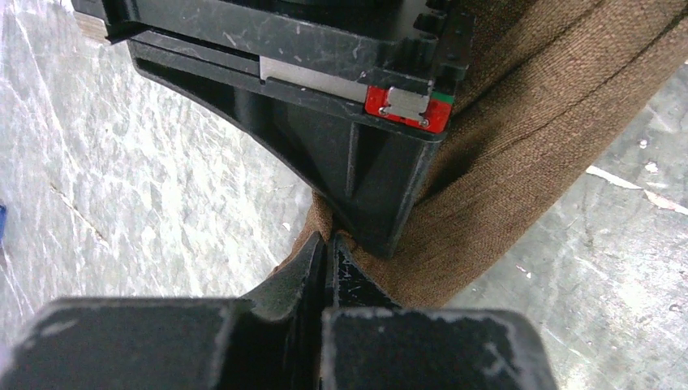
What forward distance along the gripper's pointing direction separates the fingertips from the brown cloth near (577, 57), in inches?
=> 1.1 in
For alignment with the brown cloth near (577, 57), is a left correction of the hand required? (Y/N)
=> N
